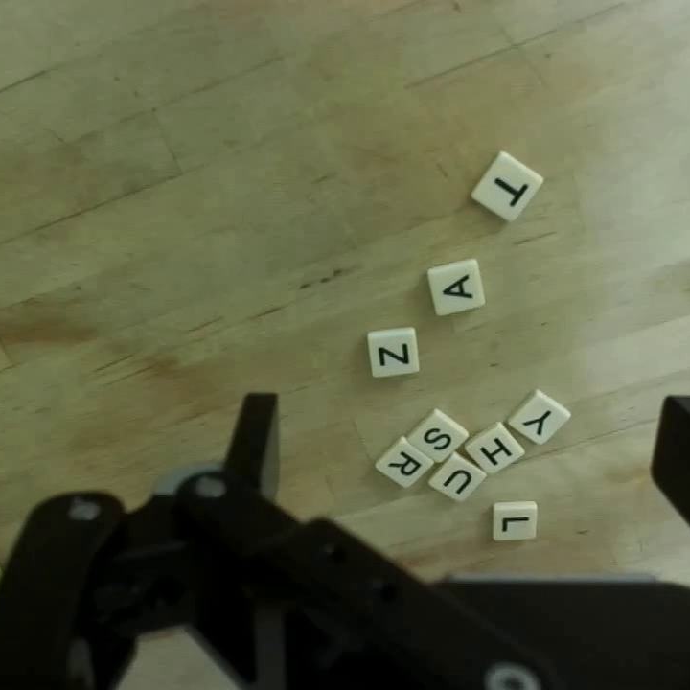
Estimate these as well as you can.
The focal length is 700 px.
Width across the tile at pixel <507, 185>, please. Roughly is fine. Probably around 2 centimetres.
